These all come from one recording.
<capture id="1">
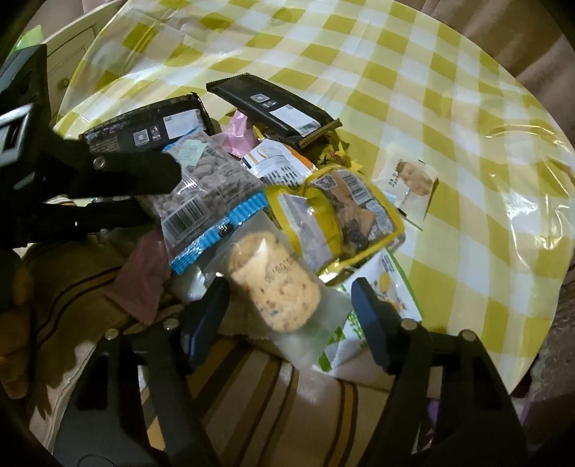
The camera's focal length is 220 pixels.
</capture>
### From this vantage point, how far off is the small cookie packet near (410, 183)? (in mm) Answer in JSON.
{"value_mm": 181}

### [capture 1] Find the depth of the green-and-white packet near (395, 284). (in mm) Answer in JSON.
{"value_mm": 132}

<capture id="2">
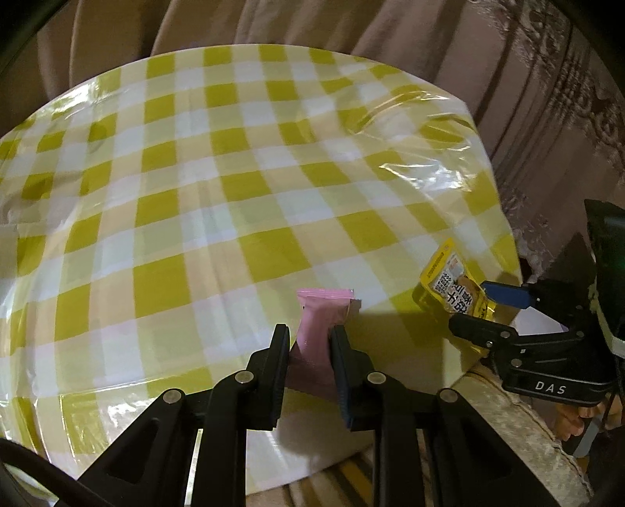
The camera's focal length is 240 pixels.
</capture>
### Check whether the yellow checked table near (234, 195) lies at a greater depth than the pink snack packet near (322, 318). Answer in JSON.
{"value": true}

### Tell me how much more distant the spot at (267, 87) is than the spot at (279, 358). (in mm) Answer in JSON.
{"value_mm": 251}

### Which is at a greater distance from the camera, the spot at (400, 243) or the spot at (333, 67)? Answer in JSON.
{"value": "spot at (333, 67)"}

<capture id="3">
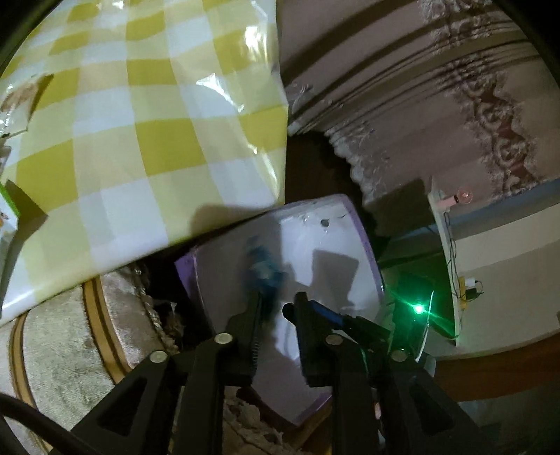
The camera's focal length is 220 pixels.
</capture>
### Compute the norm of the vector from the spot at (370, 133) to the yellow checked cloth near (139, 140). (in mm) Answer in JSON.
{"value_mm": 1505}

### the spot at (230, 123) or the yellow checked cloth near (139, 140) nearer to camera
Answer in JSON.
{"value": "yellow checked cloth near (139, 140)"}

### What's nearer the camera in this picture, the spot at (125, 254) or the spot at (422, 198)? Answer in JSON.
{"value": "spot at (125, 254)"}

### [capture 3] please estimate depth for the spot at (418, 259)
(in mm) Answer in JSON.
{"value_mm": 932}

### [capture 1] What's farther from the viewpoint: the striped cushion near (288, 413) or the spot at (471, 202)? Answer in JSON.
{"value": "spot at (471, 202)"}

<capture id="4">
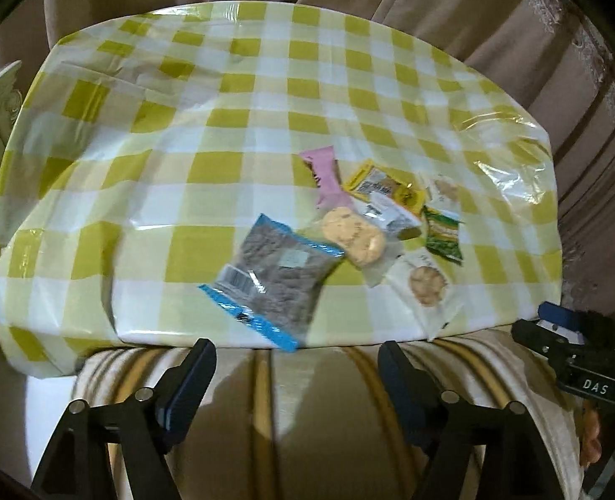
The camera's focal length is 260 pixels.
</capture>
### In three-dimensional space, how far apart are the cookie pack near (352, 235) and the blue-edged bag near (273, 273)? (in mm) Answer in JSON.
{"value_mm": 79}

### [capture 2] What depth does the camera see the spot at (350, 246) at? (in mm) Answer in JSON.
{"value_mm": 245}

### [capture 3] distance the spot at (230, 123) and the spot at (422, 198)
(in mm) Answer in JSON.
{"value_mm": 1430}

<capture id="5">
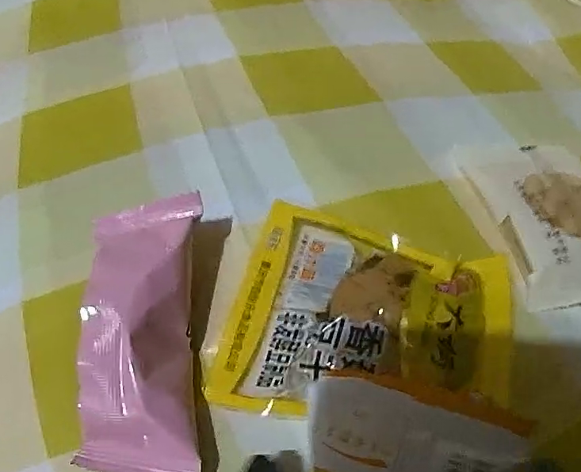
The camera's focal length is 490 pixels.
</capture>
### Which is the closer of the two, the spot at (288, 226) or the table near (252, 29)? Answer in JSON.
{"value": "spot at (288, 226)"}

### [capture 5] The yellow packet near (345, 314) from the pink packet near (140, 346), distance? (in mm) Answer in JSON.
{"value_mm": 60}

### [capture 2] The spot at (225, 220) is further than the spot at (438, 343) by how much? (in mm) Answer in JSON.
{"value_mm": 41}

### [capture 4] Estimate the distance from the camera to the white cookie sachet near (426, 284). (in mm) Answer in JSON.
{"value_mm": 216}

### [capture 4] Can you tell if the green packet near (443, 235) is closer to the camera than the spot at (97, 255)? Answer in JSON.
{"value": false}

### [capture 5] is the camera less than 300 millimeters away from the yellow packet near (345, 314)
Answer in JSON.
{"value": true}

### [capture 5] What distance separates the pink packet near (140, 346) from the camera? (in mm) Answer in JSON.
{"value_mm": 123}

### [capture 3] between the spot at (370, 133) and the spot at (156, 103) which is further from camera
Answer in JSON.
{"value": "spot at (370, 133)"}

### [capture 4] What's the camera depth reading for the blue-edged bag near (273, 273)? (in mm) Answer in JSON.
{"value_mm": 181}

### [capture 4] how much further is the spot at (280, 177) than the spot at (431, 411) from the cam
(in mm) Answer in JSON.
{"value_mm": 206}

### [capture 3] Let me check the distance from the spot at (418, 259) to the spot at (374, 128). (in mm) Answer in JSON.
{"value_mm": 908}

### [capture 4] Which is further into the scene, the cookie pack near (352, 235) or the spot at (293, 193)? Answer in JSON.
{"value": "spot at (293, 193)"}

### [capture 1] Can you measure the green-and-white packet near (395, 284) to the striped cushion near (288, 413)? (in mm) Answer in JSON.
{"value_mm": 105}

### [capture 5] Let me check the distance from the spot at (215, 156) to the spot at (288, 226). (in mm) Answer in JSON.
{"value_mm": 50}

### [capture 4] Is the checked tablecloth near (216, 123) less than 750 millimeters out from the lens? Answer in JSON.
{"value": true}

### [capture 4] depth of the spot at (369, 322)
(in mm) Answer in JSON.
{"value_mm": 203}

